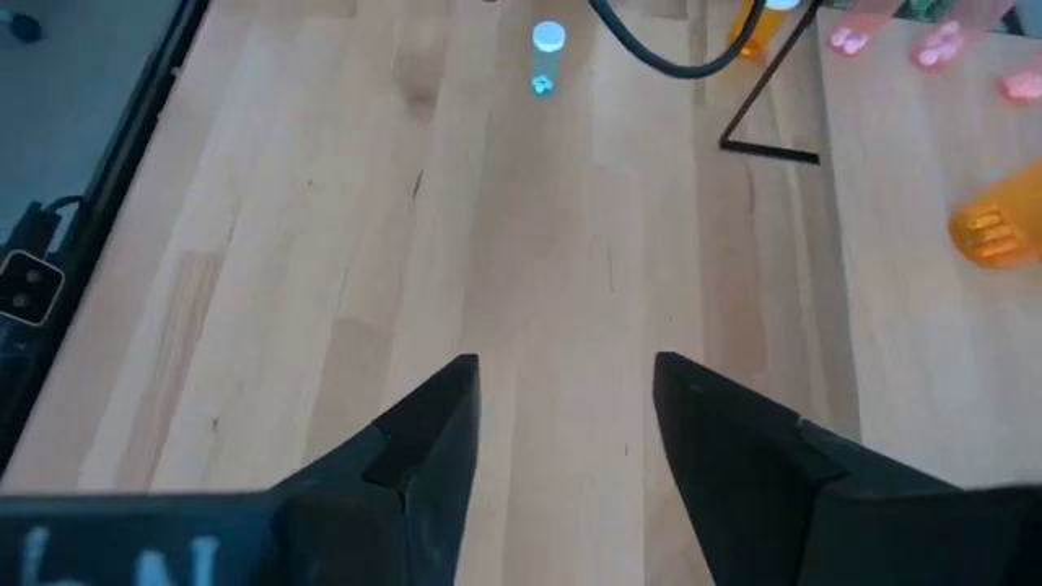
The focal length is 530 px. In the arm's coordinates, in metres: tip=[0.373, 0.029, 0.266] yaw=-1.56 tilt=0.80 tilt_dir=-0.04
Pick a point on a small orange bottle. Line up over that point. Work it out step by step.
Small orange bottle: at (997, 225)
Spot straight below the gripper: (515, 486)
Offset right in the image ≈ 0.239 m
Offset up in the image ≈ 0.114 m
Image right, in the arm's axes = (cos(yaw), sin(yaw)) = (cos(-1.56), sin(-1.56)) = (0.011, -1.000)
Image up, in the arm's axes = (-sin(yaw), cos(yaw)) = (1.000, 0.011)
Move = offset right · image right + offset up · image up = 0.239 · (0.011, -1.000) + 0.114 · (1.000, 0.011) = (0.117, -0.238) m
Goal = tip + move = (0.373, 0.029) + (0.117, -0.238) = (0.490, -0.209) m
Distance to move = √(0.117² + (-0.238)²) = 0.265 m
Lined up before moving (within 0.02 m)? 0.265 ≥ 0.02, so no
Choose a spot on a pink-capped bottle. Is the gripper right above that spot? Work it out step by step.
Pink-capped bottle: at (932, 59)
Spot straight below the gripper: (515, 486)
Offset right in the image ≈ 0.250 m
Offset up in the image ≈ 0.238 m
Image right, in the arm's axes = (cos(yaw), sin(yaw)) = (cos(-1.56), sin(-1.56)) = (0.011, -1.000)
Image up, in the arm's axes = (-sin(yaw), cos(yaw)) = (1.000, 0.011)
Move = offset right · image right + offset up · image up = 0.250 · (0.011, -1.000) + 0.238 · (1.000, 0.011) = (0.241, -0.247) m
Goal = tip + move = (0.373, 0.029) + (0.241, -0.247) = (0.614, -0.218) m
Distance to move = √(0.241² + (-0.247)²) = 0.345 m
Lined up (within 0.02 m)? 0.345 ≥ 0.02, so no
